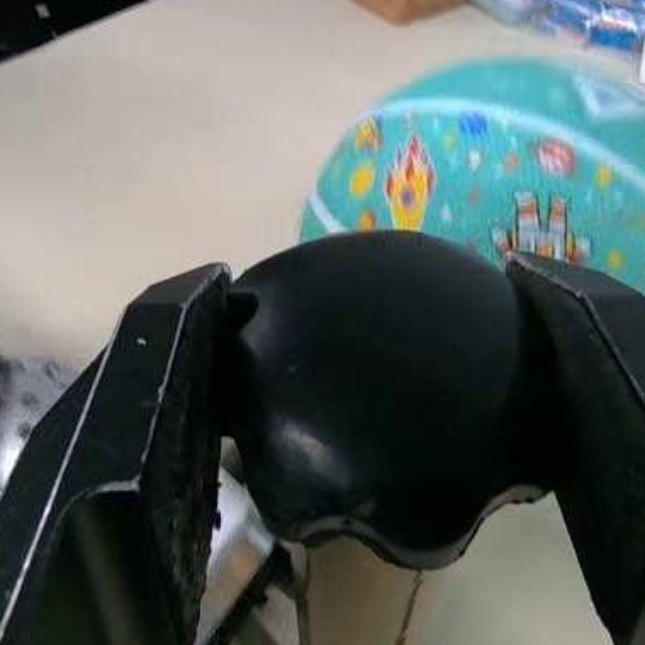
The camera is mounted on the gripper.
Can you tell how far the rounded black T-handle @ column 391, row 360 is from the camera?
A: 0.08 m B: 0.04 m
A
How much is the width of the rounded black T-handle @ column 391, row 360?
A: 0.02 m B: 0.15 m C: 0.04 m D: 0.08 m
C
